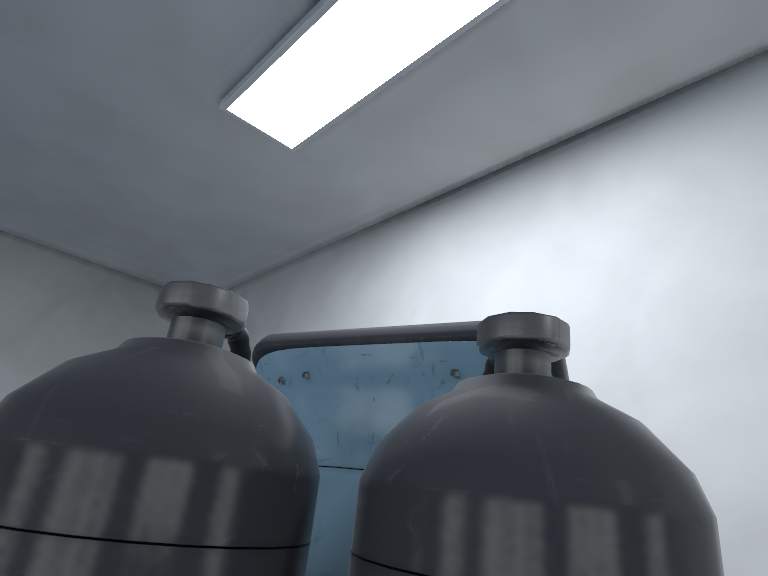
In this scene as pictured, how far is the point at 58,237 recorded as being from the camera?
2900mm

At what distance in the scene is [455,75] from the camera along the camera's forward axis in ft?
4.93

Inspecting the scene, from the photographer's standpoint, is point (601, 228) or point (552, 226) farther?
point (552, 226)

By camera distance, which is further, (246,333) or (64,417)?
(246,333)

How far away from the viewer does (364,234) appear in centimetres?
239.7

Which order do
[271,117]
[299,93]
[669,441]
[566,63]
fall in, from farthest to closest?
[271,117] → [299,93] → [566,63] → [669,441]

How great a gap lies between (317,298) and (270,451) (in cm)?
233.3

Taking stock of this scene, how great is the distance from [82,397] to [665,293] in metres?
1.38

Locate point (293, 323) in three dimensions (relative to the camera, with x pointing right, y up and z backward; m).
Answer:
(-0.460, -0.180, -2.596)

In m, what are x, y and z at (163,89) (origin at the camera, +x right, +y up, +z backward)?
(-0.730, 0.657, -1.693)

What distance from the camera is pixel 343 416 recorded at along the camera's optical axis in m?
0.41

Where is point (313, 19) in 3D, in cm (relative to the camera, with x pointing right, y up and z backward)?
(-18.4, 70.2, -133.7)

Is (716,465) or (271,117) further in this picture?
(271,117)

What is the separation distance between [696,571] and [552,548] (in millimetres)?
48

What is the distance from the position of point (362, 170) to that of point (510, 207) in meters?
0.59

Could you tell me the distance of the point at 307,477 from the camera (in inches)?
8.23

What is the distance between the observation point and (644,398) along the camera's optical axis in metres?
1.24

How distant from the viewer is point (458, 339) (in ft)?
1.23

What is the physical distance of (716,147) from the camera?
1.32m

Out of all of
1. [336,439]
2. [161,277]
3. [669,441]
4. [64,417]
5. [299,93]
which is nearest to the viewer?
[64,417]

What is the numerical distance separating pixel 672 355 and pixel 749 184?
1.487 ft

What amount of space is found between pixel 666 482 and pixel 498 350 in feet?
0.29

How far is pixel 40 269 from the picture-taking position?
2.99 m
